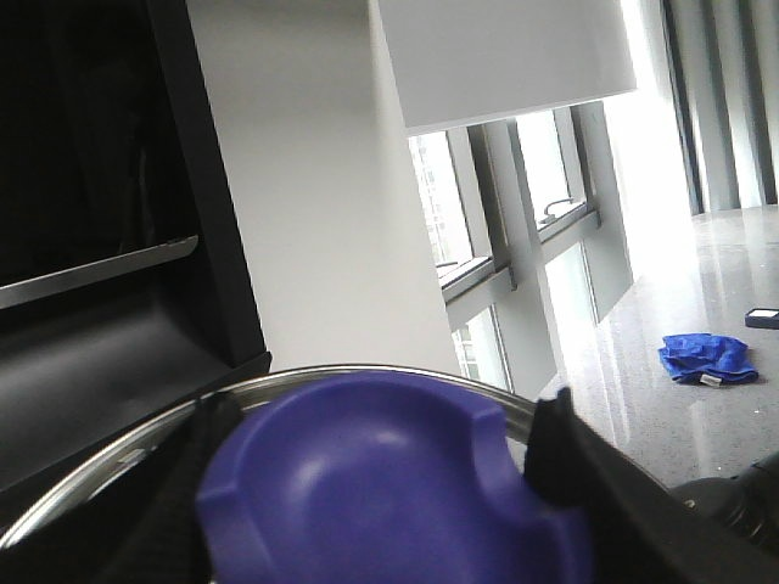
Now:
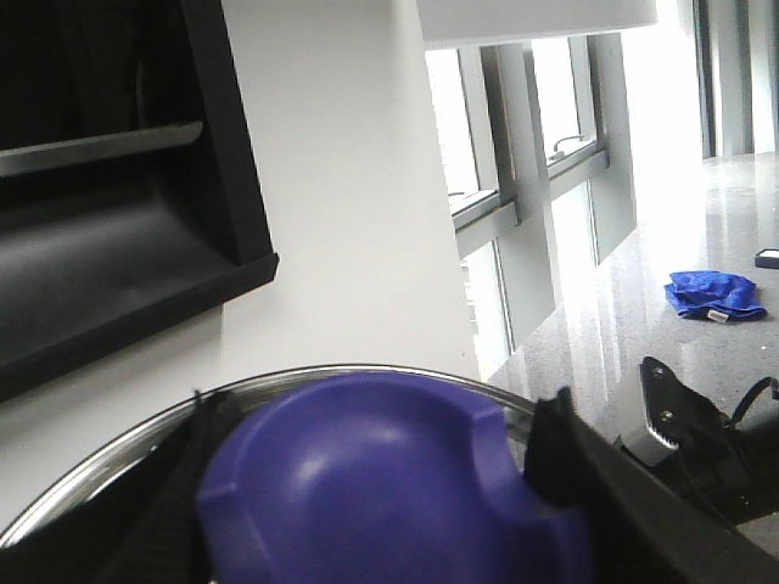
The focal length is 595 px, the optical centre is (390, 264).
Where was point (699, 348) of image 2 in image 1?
[694, 414]
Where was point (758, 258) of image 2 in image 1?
[748, 318]
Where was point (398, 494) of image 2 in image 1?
moved
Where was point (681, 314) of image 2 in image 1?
[675, 379]
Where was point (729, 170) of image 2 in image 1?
[718, 227]
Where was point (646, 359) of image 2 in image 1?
moved
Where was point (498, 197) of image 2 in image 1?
[492, 264]
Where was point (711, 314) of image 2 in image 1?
[704, 378]
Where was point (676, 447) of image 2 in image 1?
hidden
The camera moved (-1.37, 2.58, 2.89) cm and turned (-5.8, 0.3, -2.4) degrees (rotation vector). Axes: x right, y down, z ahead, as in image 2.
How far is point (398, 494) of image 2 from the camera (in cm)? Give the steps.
Match in image 1: it moved, so can't triangulate
Estimated depth: about 8.9 cm
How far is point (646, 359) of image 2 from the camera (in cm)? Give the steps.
Match in image 1: it moved, so can't triangulate
Estimated depth: about 37.4 cm
